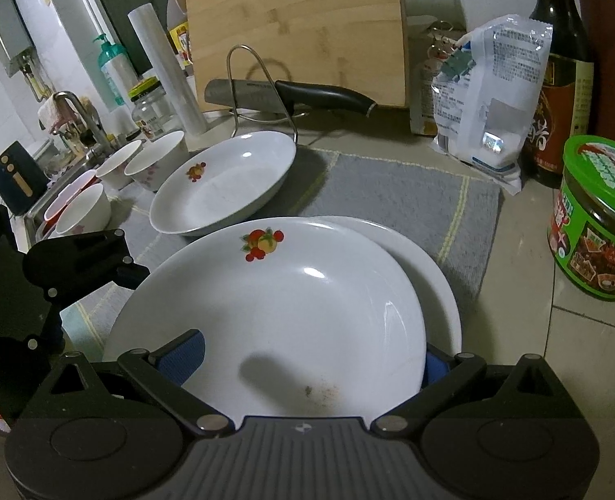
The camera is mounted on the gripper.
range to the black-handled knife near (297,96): 0.321 m
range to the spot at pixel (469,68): 0.204 m
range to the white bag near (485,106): 0.209 m
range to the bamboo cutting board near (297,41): 0.300 m
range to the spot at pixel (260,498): 0.034 m
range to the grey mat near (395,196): 0.259 m
